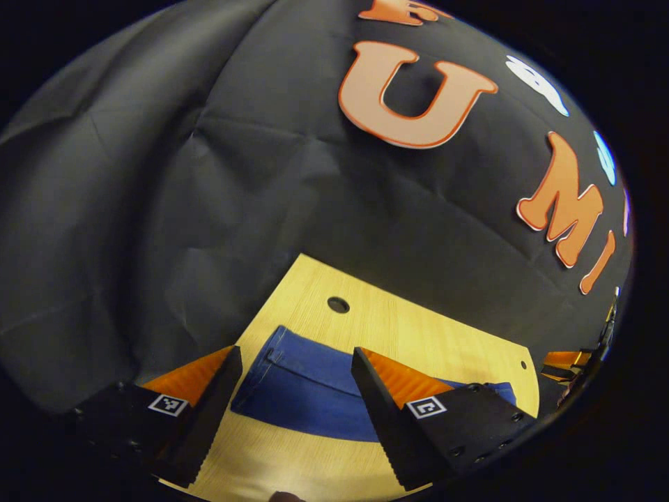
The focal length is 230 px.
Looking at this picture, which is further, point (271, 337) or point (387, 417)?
point (271, 337)

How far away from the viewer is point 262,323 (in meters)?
0.369

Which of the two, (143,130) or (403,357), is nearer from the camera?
(143,130)

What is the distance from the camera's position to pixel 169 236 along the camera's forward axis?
448 mm

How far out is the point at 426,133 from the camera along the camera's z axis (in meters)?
0.363

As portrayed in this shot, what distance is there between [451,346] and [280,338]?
49.9 centimetres

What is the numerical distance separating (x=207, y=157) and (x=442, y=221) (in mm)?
548

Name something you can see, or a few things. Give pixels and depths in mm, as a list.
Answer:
- jeans (299,387): 279 mm
- black cloth wall (166,208): 411 mm
- wooden table (411,335): 513 mm

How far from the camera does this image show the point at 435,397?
0.070 m

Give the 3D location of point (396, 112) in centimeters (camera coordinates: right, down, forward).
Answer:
(14.1, -31.9, 36.5)

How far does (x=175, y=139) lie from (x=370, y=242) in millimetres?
541

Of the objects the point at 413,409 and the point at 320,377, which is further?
the point at 320,377

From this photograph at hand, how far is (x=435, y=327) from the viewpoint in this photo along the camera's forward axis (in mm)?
588

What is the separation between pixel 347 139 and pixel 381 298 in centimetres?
47.1

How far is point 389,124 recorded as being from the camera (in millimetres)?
380

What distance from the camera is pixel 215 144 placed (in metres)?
0.376

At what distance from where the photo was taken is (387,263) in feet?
1.912

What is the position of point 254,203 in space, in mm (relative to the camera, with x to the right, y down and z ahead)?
(-192, -133, 511)
